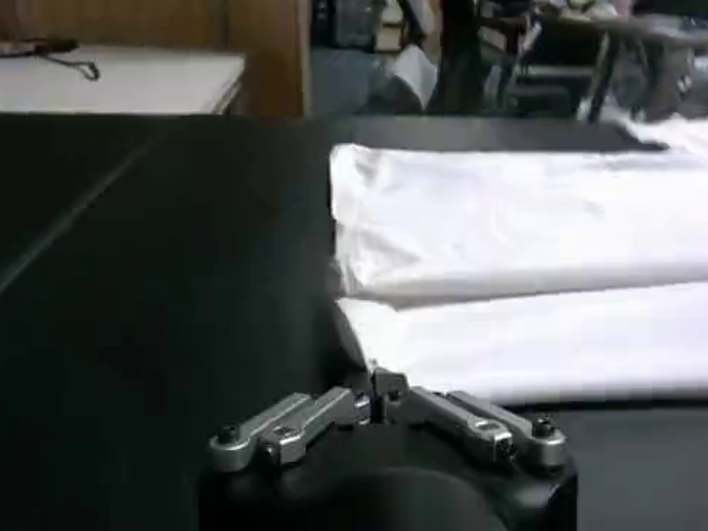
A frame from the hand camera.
The shirt at [568, 231] — depth? (Unit: m) A rough figure will do.
=> 0.35 meters
Could you estimate how far point [277, 56] is from the camera? (Unit: m) A rough figure will do.
=> 1.07 meters
Please compute the straight-line distance between the shirt at [568, 231] and point [277, 56]. (Unit: m) A rough figure will do.
=> 0.91 meters
What depth would a depth sensor at the camera report for point [65, 68]? (Unit: m) A rough figure will do.
=> 0.88 meters
Depth-wise, which is further back, point [604, 484] or point [185, 263]?
=> point [185, 263]
